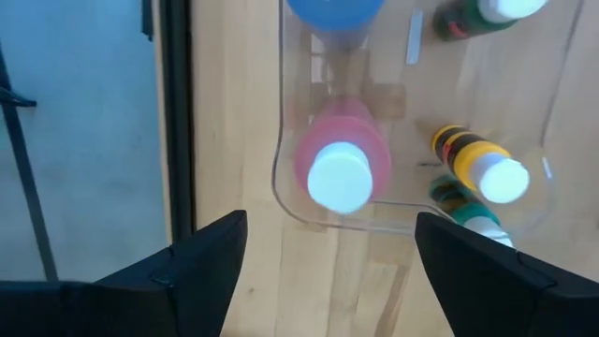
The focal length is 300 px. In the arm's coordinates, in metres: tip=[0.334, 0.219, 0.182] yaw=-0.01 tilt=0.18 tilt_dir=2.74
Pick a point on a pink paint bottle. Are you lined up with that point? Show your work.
Pink paint bottle: pixel (341, 168)
Spot straight below the gripper: (334, 204)
Offset right in the picture ≈ 0.003 m
Offset up in the picture ≈ 0.016 m
Picture right, in the arm's axes = (cos(yaw), sin(yaw)) = (cos(-0.01), sin(-0.01)) = (1.000, -0.010)
Picture up, in the arm's axes = (-sin(yaw), cos(yaw)) = (0.010, 1.000)
Move = offset right · picture right + offset up · picture up = 0.003 · (1.000, -0.010) + 0.016 · (0.010, 1.000) = (0.003, 0.016) m
Target = tip + move = (0.334, 0.219) + (0.003, 0.016) = (0.337, 0.235) m
Distance to move = √(0.003² + 0.016²) = 0.016 m
Lined up (within 0.02 m)? 0.016 < 0.02, so yes
